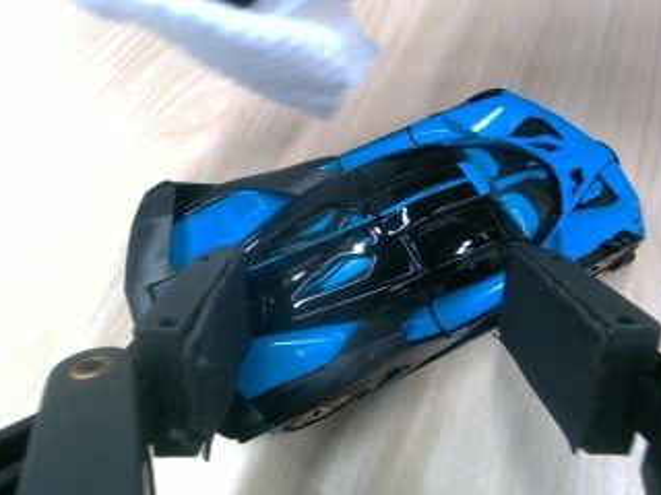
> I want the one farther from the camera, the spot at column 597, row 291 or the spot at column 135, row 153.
The spot at column 135, row 153
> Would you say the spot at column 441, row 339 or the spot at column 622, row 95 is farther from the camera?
The spot at column 622, row 95
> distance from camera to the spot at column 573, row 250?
12.0 cm
